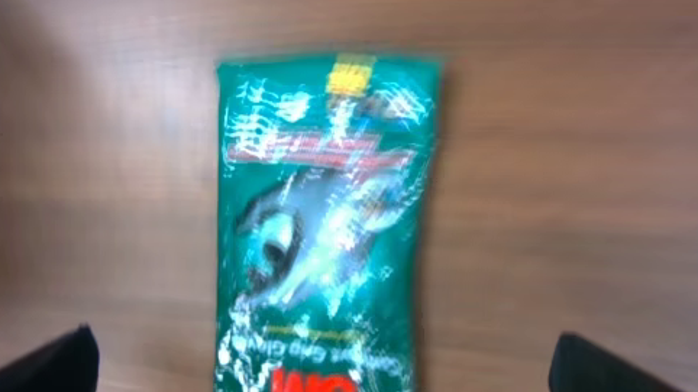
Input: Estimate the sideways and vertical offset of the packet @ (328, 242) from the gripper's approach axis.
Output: right: 0.1 cm and down: 8.3 cm
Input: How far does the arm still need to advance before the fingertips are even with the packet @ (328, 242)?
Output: 17.7 cm
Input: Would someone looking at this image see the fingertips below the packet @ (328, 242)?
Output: yes
